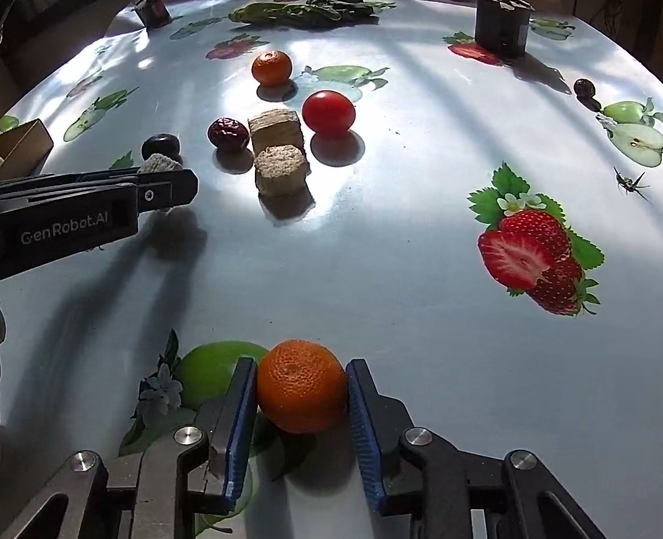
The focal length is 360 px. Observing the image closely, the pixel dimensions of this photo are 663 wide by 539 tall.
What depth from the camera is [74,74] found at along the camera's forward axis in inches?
17.40

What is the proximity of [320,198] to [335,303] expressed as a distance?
0.207 feet

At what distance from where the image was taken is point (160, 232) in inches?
7.27

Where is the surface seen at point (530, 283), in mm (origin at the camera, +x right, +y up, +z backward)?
(92, -6, -145)

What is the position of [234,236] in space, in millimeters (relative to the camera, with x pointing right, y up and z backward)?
(-50, 17, -177)

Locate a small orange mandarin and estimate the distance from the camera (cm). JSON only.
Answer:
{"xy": [302, 386], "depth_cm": 10.6}

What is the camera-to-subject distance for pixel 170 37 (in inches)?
17.11

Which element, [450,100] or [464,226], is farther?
[450,100]

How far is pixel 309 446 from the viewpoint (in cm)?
11.8

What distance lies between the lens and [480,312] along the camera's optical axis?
14.1 cm

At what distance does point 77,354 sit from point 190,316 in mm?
69

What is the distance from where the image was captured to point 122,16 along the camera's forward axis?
525mm

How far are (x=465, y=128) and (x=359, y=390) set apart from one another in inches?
7.43

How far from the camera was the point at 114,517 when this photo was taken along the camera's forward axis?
56mm

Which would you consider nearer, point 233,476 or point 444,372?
point 233,476

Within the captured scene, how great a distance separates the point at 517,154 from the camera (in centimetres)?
19.5

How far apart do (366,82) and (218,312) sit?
213 millimetres

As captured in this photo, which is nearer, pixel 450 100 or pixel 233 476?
pixel 233 476
